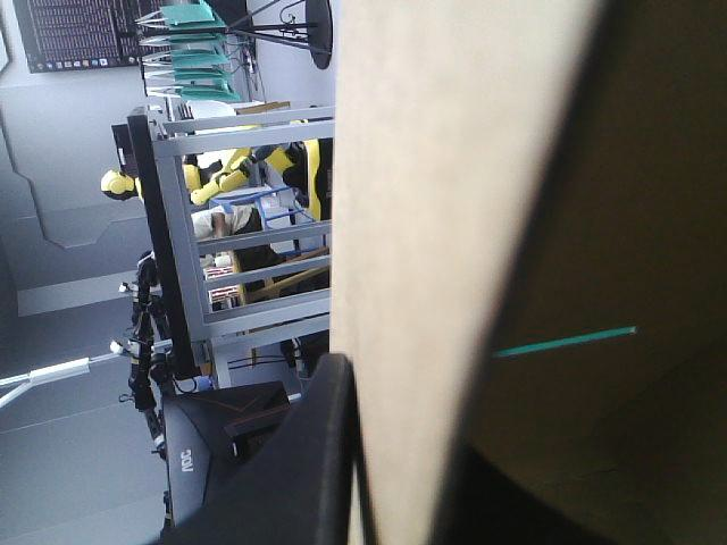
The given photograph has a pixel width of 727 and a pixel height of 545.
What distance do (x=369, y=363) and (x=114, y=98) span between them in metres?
6.753

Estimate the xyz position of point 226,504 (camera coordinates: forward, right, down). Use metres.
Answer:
(0.066, -0.015, 0.030)

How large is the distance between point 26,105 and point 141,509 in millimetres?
4248

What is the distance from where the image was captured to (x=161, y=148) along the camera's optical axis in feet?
6.320

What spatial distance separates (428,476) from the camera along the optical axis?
0.067 meters

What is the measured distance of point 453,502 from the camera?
0.065m

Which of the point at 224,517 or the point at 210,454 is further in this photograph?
the point at 210,454

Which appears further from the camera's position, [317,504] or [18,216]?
[18,216]

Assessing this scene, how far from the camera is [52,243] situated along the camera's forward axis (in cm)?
642.9

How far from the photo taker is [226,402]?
2.053 meters

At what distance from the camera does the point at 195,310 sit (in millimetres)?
2111

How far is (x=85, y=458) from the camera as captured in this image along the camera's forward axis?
179.94 inches

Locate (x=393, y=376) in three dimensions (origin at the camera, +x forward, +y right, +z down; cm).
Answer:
(8.1, 0.5, 1.9)

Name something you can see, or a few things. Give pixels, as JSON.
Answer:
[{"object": "board", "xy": [454, 169]}]

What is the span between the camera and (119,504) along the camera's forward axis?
4.136 metres

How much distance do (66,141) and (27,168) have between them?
49.9 cm

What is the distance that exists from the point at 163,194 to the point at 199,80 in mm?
3777

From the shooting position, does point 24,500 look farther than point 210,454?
Yes
